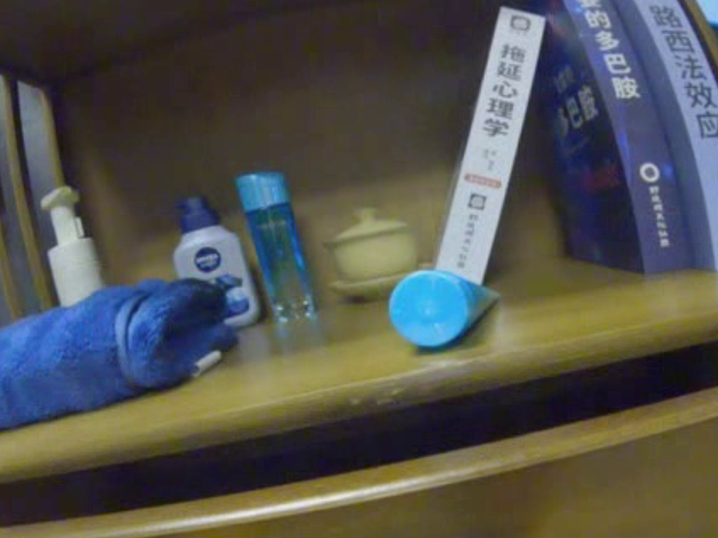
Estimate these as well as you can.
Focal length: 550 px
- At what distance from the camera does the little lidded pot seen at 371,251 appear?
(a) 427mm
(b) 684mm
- a
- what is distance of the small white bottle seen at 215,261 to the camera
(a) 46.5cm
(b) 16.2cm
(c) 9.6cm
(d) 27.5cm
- a
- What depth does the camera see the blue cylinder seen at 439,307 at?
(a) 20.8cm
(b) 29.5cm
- a
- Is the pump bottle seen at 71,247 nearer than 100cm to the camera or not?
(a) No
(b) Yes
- b
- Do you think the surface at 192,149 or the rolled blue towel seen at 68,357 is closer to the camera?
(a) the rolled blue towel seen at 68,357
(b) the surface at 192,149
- a
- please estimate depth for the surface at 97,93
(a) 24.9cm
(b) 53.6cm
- b
